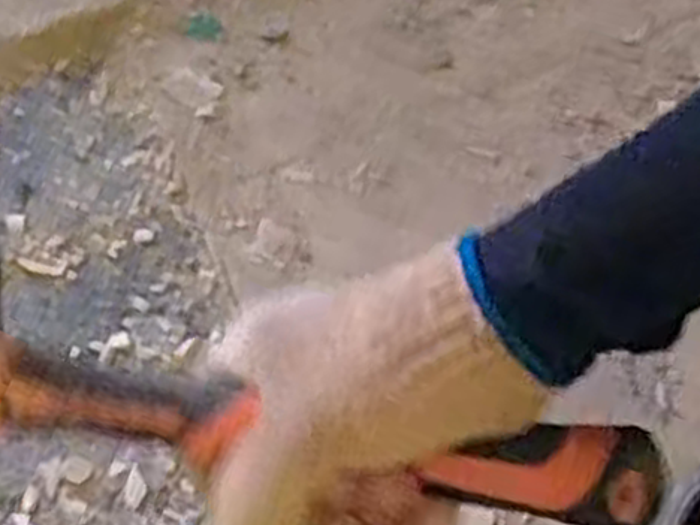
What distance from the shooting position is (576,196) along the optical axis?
380 mm

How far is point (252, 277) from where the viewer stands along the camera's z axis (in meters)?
0.660

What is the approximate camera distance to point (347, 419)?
0.363 meters

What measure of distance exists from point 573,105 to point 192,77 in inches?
9.58

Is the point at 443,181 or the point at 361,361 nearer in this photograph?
the point at 361,361

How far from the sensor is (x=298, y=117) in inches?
27.62

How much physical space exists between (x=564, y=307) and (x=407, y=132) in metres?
0.347

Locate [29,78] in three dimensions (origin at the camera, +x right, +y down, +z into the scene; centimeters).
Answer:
(-20.7, -11.9, 71.0)

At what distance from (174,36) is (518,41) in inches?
8.83

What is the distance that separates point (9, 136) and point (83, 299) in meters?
0.125

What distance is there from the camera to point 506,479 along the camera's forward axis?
0.397 m

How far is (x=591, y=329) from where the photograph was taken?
1.216ft

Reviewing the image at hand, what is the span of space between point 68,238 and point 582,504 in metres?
0.382

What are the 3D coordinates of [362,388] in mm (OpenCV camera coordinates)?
(4, 40, 361)

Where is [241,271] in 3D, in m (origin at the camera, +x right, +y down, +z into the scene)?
(-0.064, 0.005, 0.661)

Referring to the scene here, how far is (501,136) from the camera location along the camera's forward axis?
704 mm

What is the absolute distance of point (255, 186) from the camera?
2.242ft

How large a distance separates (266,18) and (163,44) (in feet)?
0.230

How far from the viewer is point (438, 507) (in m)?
0.399
